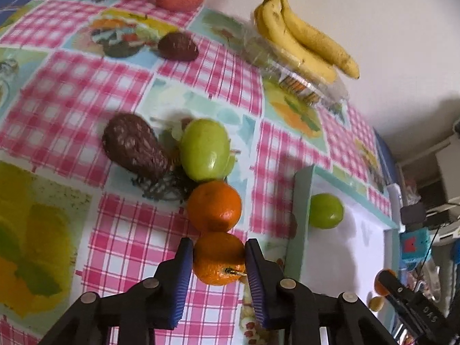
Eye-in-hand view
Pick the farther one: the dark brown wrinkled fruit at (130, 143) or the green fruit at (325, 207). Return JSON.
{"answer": "green fruit"}
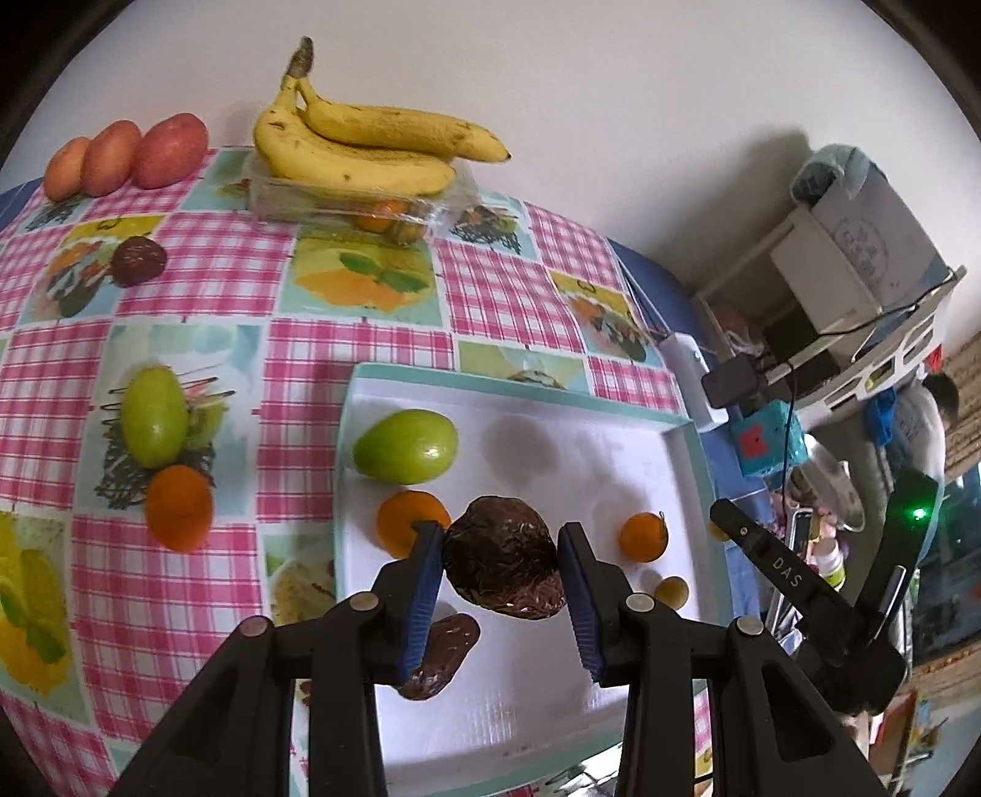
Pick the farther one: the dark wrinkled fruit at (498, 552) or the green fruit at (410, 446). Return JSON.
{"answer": "green fruit"}
